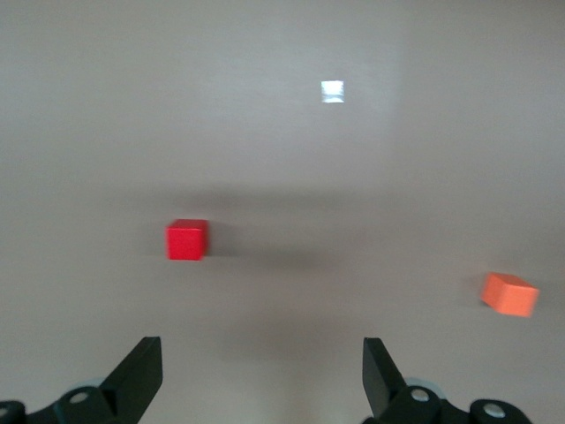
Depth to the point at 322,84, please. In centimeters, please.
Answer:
About 49.0 centimeters
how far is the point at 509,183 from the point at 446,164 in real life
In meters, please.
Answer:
About 0.109 meters
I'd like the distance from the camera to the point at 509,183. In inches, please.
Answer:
About 20.9 inches
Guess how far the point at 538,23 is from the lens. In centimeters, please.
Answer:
About 47.9 centimeters
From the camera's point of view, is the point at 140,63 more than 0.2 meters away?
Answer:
Yes
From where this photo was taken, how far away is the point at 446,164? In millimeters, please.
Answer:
About 522 millimeters
